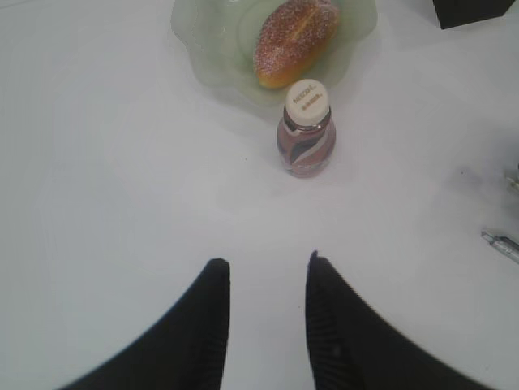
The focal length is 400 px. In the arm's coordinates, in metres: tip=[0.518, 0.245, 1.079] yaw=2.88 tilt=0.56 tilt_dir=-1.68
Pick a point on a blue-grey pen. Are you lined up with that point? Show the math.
Blue-grey pen: at (501, 244)
Where the gripper would land: (290, 264)
Error right in the image ≈ 0.215 m
Error up in the image ≈ 0.023 m
Image right, in the arm's axes = (cos(yaw), sin(yaw)) = (cos(2.88), sin(2.88)) = (-0.966, 0.259)
Image up, in the arm's axes = (-sin(yaw), cos(yaw)) = (-0.259, -0.966)
Move = error right × image right + error up × image up = 0.215 × (-0.966, 0.259) + 0.023 × (-0.259, -0.966) = (-0.214, 0.033) m
Goal = tip + move = (0.518, 0.245) + (-0.214, 0.033) = (0.304, 0.278) m
Length of the move = √((-0.214)² + 0.033²) = 0.217 m
Lined up (within 0.02 m)? 0.217 ≥ 0.02, so no
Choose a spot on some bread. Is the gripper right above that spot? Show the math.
Bread: at (298, 32)
Where the gripper would land: (290, 264)
Error right in the image ≈ 0.011 m
Error up in the image ≈ 0.234 m
Image right, in the arm's axes = (cos(yaw), sin(yaw)) = (cos(2.88), sin(2.88)) = (-0.966, 0.259)
Image up, in the arm's axes = (-sin(yaw), cos(yaw)) = (-0.259, -0.966)
Move = error right × image right + error up × image up = 0.011 × (-0.966, 0.259) + 0.234 × (-0.259, -0.966) = (-0.071, -0.223) m
Goal = tip + move = (0.518, 0.245) + (-0.071, -0.223) = (0.447, 0.022) m
Length of the move = √((-0.071)² + (-0.223)²) = 0.234 m
Lined up (within 0.02 m)? 0.234 ≥ 0.02, so no
